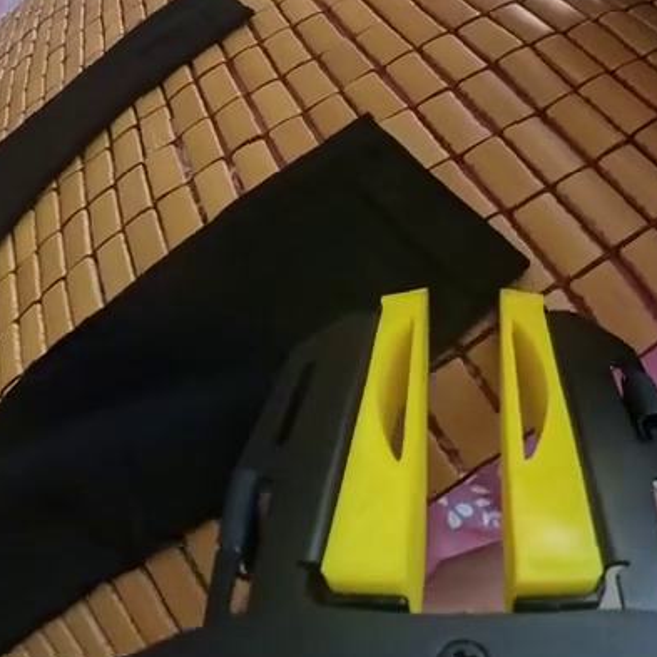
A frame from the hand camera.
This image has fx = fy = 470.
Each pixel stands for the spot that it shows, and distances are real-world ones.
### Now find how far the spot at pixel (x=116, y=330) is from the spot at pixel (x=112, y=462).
roughly 6.4 cm

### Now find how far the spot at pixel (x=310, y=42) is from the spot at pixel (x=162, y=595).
roughly 30.1 cm

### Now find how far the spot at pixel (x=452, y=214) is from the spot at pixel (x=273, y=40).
roughly 18.4 cm

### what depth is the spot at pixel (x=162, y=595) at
roughly 18.4 cm

